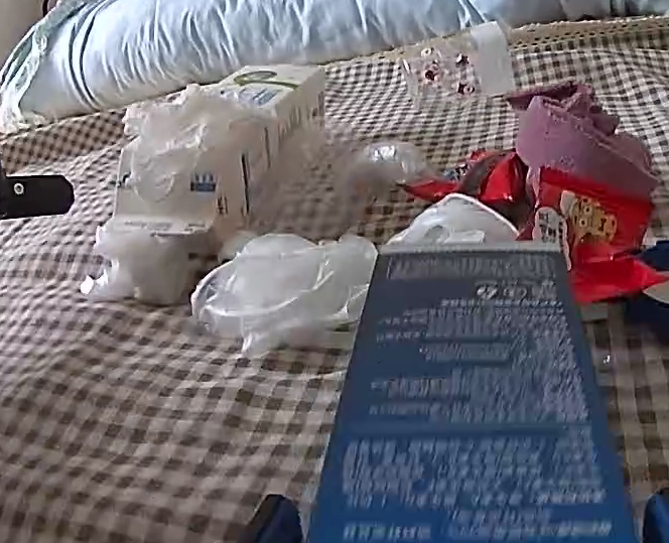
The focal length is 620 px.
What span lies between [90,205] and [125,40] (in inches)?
19.35

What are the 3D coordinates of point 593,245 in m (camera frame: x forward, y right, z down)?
(0.239, 0.105, -0.012)

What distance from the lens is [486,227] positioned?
266mm

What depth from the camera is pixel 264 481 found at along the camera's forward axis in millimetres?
192

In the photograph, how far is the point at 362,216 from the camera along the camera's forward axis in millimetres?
354

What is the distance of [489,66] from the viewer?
490 millimetres

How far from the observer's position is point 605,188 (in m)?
0.26

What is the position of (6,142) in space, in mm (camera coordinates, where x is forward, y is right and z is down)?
(680, -411, -164)

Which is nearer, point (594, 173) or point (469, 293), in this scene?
point (469, 293)

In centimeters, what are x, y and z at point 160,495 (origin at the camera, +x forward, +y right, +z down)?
(19.2, -6.0, 7.1)

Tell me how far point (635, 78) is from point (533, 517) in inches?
19.05

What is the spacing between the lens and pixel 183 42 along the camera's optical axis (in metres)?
0.80

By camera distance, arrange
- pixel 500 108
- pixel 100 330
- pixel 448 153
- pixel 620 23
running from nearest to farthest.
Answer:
pixel 100 330 < pixel 448 153 < pixel 500 108 < pixel 620 23

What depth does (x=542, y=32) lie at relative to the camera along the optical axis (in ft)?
1.94

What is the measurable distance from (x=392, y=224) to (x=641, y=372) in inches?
6.49

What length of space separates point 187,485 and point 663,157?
0.33m

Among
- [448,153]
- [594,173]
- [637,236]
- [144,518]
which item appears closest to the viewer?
[144,518]

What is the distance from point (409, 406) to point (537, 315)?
41 mm

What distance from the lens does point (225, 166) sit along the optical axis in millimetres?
333

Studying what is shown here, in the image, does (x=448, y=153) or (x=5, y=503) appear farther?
(x=448, y=153)

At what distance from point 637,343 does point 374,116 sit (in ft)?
1.25

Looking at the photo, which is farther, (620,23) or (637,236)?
(620,23)

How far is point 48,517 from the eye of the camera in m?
0.19
